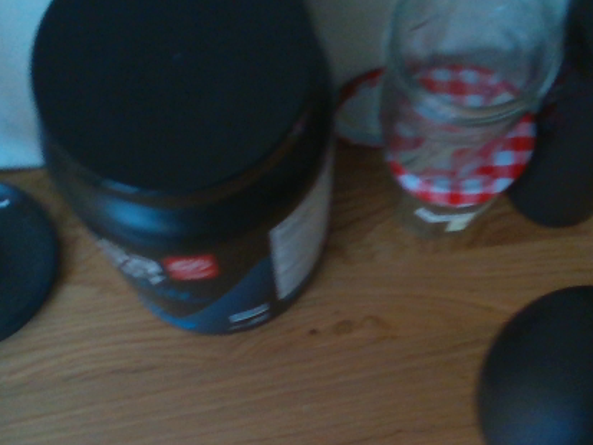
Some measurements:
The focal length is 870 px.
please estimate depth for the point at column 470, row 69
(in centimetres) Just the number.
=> 45.0
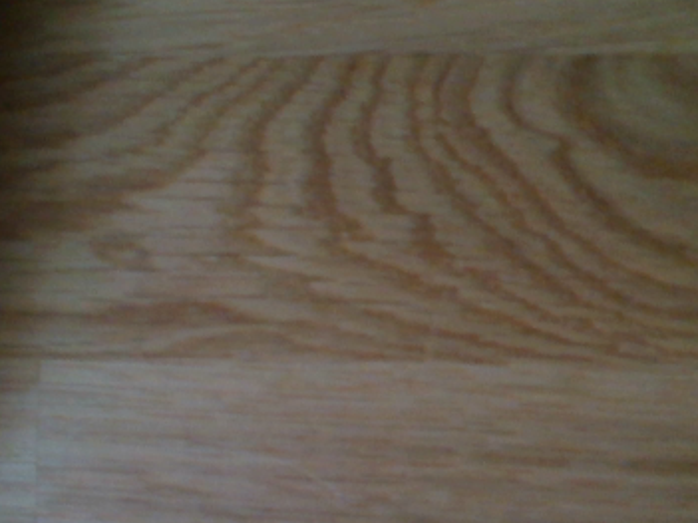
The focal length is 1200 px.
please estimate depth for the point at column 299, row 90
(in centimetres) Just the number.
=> 20.6
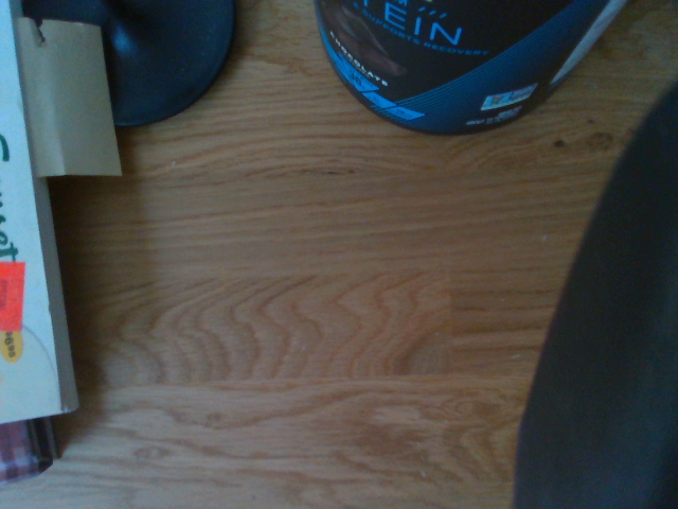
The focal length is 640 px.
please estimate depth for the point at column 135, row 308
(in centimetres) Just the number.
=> 31.3
